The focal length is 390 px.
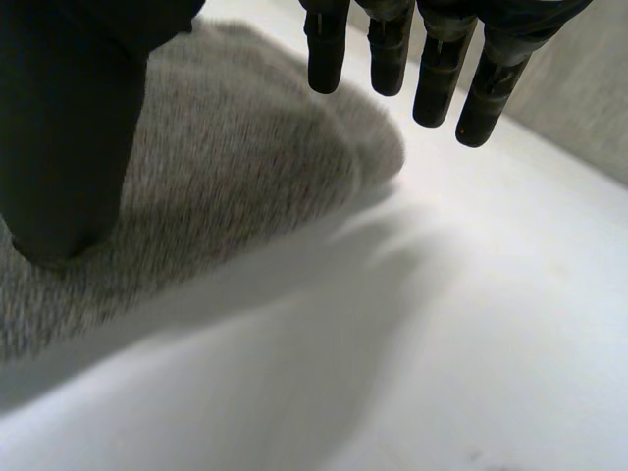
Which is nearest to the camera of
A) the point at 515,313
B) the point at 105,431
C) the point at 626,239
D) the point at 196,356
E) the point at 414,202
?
the point at 105,431

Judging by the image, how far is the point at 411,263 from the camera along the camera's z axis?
20.7 cm

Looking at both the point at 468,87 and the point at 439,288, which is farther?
the point at 468,87

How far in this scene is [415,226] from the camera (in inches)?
9.33

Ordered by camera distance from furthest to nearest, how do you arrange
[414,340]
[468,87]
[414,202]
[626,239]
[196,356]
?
[468,87] → [626,239] → [414,202] → [414,340] → [196,356]

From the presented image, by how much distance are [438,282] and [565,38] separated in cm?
49.0

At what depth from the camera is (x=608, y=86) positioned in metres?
0.48

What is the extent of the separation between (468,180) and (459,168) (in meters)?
0.02

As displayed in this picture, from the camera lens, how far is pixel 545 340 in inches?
7.71

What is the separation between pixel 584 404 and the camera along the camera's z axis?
17.1 centimetres

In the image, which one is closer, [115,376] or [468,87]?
[115,376]

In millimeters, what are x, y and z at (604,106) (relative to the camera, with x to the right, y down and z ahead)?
(378, -162, 492)

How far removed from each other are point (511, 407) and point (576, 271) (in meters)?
0.15

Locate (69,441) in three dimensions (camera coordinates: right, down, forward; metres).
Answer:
(-0.064, 0.055, 0.101)

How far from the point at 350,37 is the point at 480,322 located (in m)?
0.58

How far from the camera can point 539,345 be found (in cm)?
19.1

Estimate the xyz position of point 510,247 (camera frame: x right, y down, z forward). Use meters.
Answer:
(0.134, 0.010, 0.258)

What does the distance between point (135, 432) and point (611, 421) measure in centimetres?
19.4

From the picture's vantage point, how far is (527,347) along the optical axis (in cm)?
18.8

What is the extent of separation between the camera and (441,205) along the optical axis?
27.0 centimetres

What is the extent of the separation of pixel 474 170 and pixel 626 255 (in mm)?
140

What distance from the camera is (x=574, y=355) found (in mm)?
195

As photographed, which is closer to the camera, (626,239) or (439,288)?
(439,288)
